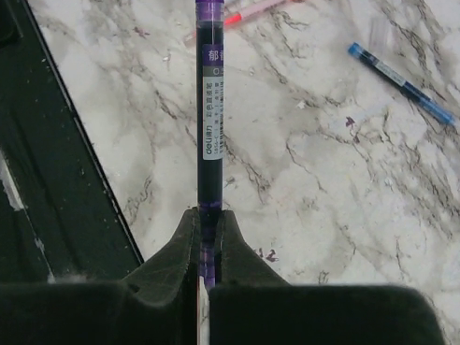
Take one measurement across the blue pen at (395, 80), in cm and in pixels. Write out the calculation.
True span ~ 11.6 cm
Edges: (351, 47), (453, 124)
Span in pixels = sqrt((453 - 351)**2 + (124 - 47)**2) = 128 px
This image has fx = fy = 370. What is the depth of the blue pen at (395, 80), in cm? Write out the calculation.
Depth = focal length * true span / span in pixels = 370 * 11.6 / 128 = 33.5 cm
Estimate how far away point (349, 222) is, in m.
0.31
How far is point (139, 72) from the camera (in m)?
0.31
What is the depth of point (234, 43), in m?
0.33
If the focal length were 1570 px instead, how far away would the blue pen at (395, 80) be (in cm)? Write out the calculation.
Depth = focal length * true span / span in pixels = 1570 * 11.6 / 128 = 142.3 cm
